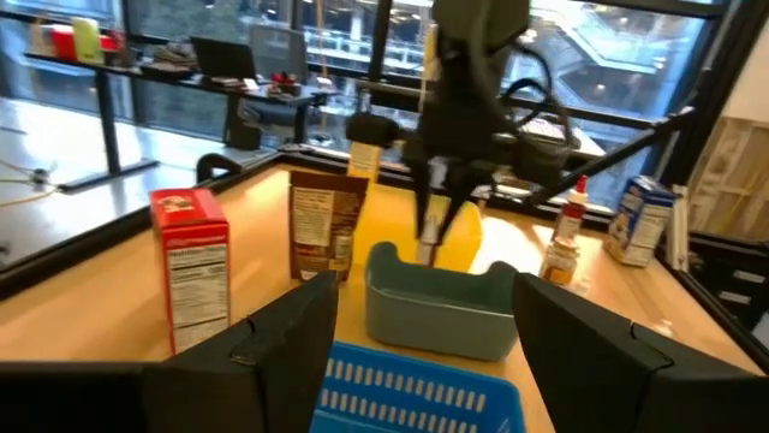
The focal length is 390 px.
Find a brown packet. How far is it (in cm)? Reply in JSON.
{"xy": [327, 196], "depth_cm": 39.0}
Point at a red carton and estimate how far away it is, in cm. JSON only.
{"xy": [190, 221], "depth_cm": 25.3}
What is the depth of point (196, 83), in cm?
195.8
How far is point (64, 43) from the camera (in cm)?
203.9
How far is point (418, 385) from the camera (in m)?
0.262
